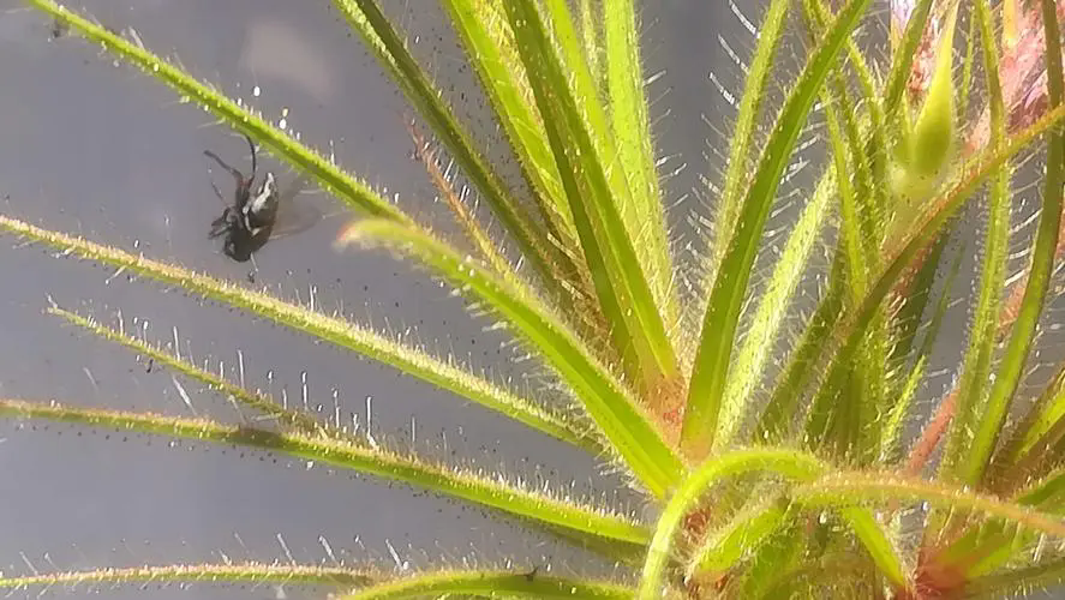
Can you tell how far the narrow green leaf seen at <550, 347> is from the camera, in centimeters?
roughly 9.1 centimeters
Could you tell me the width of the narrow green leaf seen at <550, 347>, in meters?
roughly 0.002 meters
